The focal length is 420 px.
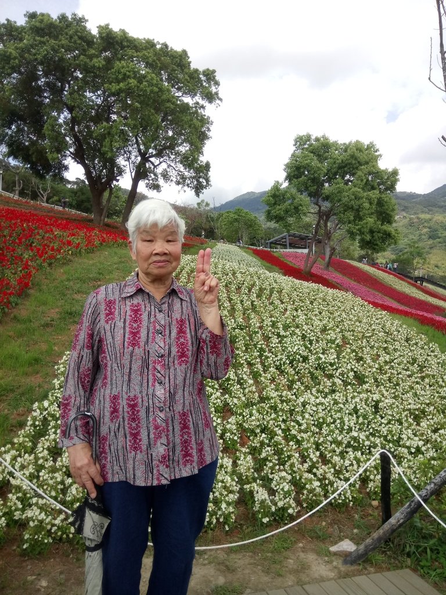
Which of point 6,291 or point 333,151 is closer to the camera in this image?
point 6,291

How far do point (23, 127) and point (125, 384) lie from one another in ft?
82.1

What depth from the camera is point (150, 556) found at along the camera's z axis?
11.4ft

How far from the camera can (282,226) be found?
2041 cm

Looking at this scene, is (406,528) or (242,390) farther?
(242,390)

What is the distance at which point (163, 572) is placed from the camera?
2.02 m

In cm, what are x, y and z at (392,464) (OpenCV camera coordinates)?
(208, 205, 522)

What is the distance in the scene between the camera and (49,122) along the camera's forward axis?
63.4 feet

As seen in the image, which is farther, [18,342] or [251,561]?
[18,342]

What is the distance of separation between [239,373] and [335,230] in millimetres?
17964

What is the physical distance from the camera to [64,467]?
431 centimetres

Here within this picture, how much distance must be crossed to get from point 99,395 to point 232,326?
7.36 meters

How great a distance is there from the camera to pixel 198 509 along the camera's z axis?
2059mm

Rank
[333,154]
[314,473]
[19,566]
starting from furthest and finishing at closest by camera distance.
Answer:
[333,154], [314,473], [19,566]

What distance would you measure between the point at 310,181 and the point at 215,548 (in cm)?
1928

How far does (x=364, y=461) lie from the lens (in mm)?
5145

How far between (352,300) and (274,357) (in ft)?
22.9

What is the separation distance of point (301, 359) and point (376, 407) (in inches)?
67.8

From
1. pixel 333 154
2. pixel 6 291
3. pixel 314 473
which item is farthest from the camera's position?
pixel 333 154

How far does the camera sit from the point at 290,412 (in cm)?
639

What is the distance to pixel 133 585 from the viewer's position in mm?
1997

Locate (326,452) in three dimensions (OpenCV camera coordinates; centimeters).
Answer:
(126, 189, 518)

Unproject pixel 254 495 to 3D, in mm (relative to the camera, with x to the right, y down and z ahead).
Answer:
(312, 1949, 4184)
